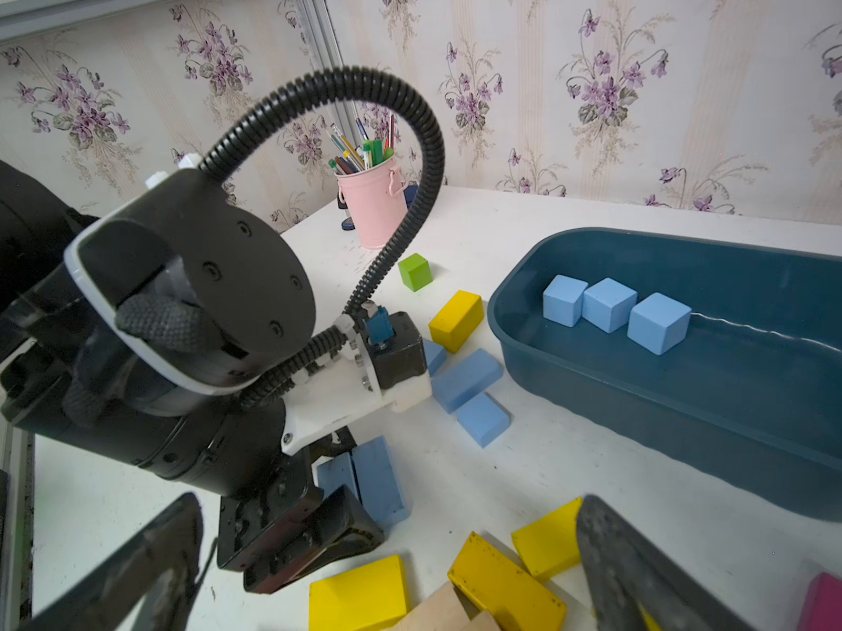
Input: To retreat from the small blue cube near 660,316, should a gripper at the image's centre head left or right in the picture?
Output: Left.
Input: Someone behind the camera has a finger on the small blue cube near 660,316. Should I tell them to slide it right or left to reach the block near 358,601?
Output: Left.
